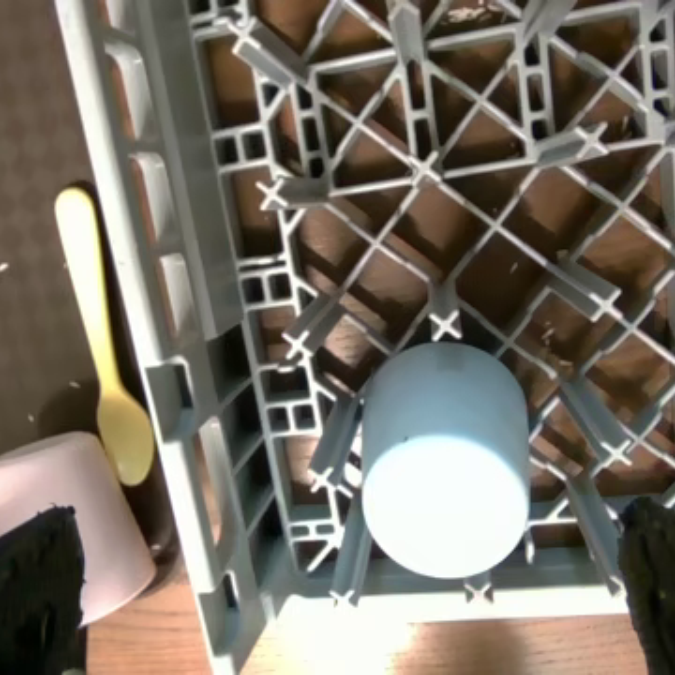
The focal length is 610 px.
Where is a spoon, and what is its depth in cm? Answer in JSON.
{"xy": [126, 428], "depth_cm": 33.2}
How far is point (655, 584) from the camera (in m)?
0.08
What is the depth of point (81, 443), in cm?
32.9
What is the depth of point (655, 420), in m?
0.28
